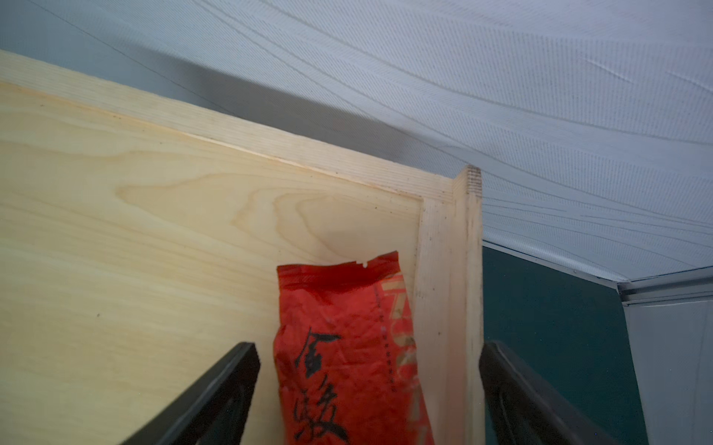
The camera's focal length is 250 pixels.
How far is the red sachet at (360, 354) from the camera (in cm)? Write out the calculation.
Real size ≈ 5.1 cm
Edges: (276, 367), (415, 346)
Apparent size = √((415 - 276)² + (367 - 346)²) = 141 px
Distance = focal length · real size / apparent size = 250 · 5.1 / 141 = 9.0 cm
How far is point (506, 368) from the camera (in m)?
0.079
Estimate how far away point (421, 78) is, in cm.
23.0
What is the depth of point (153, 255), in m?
0.117
